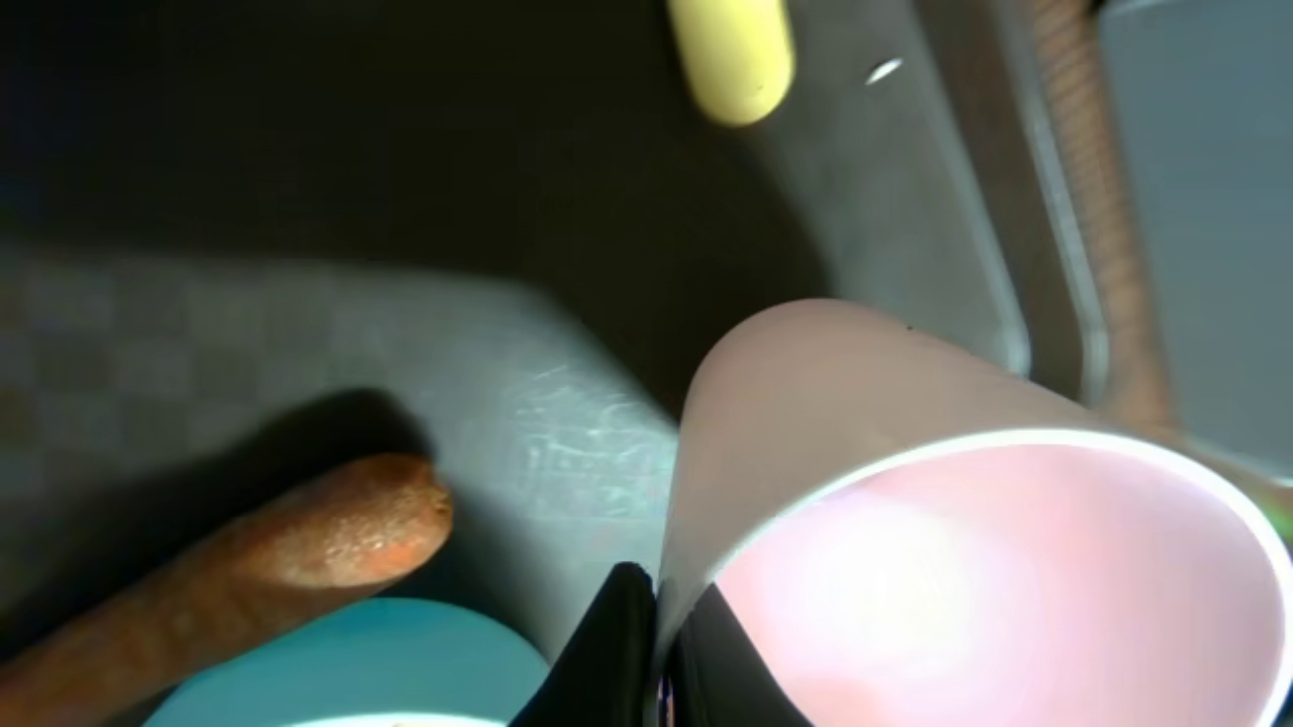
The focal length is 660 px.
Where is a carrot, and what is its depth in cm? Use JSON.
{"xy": [334, 542], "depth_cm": 12.4}
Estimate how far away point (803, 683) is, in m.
0.115
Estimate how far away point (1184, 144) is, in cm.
15.5
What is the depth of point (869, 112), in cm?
14.6
